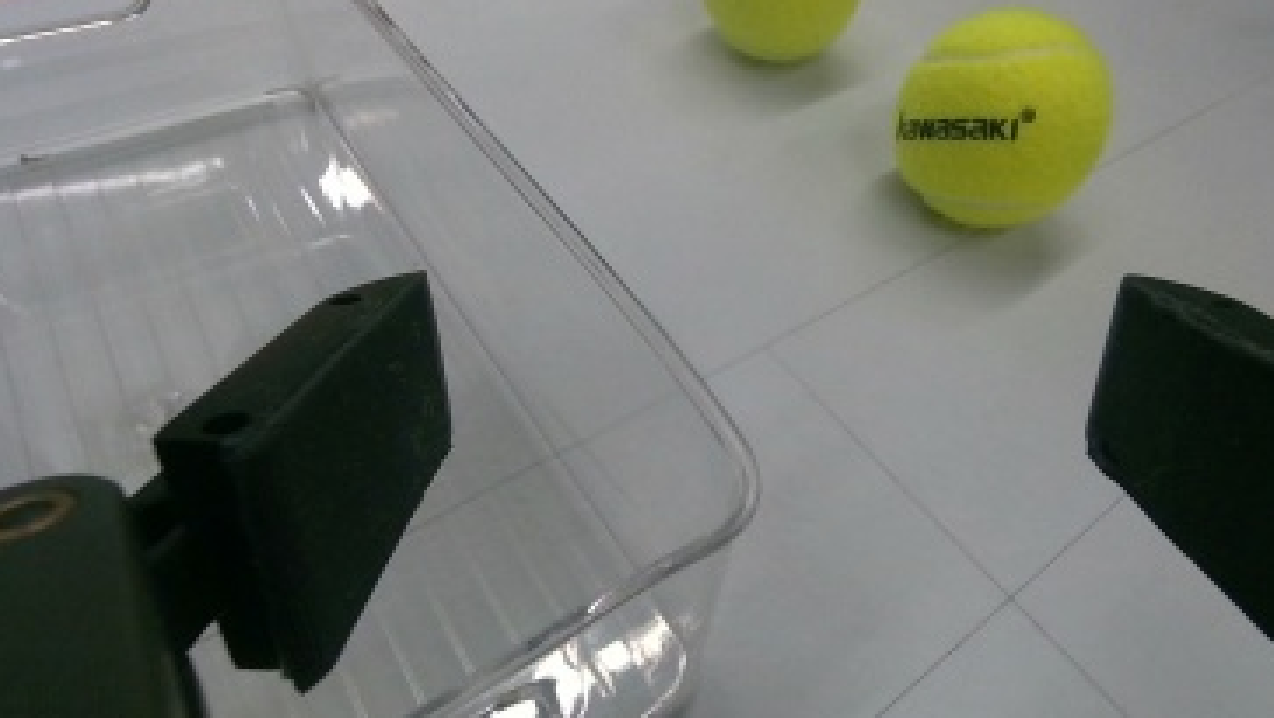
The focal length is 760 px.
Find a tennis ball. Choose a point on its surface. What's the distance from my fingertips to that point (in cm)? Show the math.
Where the fingertips would meet: pixel (754, 345), depth ≈ 10.8 cm
Tennis ball: pixel (1006, 89), depth ≈ 21.5 cm
Ahead = object depth − fingertip depth = 21.5 − 10.8 = 10.7 cm
Right of the fingertips ≈ 7.6 cm
Down from the fingertips ≈ -7.8 cm
Straight-line distance = √(ahead² + right² + down²) = √(10.7² + 7.6² + (-7.8)²) = 15.3 cm
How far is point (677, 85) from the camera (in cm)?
29.6
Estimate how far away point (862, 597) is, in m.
0.173
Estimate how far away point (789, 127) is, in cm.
28.6
